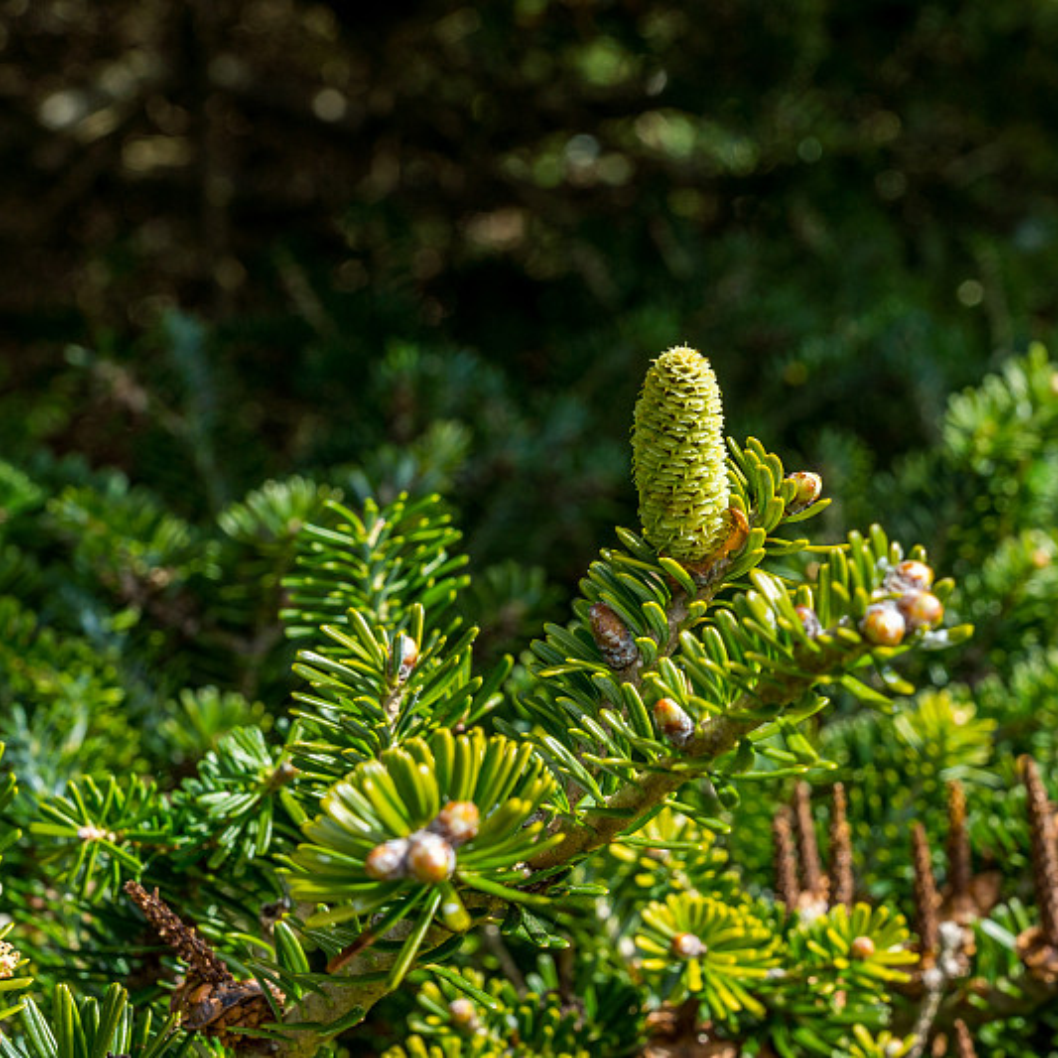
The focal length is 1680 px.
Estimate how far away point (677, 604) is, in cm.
28.3
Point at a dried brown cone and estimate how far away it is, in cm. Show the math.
Location: (1049, 892)
Endpoints: (1029, 757), (1057, 975)
Span in pixels = √((1057 - 1029)² + (975 - 757)²) = 220 px
Physical span ≈ 4.6 cm
Distance from the camera = focal length × physical span / span in pixels = 1680 × 4.6 / 220 = 35.1 cm
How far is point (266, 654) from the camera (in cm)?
43.4
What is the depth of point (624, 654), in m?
0.277
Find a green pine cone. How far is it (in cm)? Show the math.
Location: (681, 457)
Endpoints: (677, 346), (685, 562)
Span in pixels = √((685 - 677)² + (562 - 346)²) = 216 px
Physical span ≈ 3.4 cm
Distance from the camera = focal length × physical span / span in pixels = 1680 × 3.4 / 216 = 26.4 cm
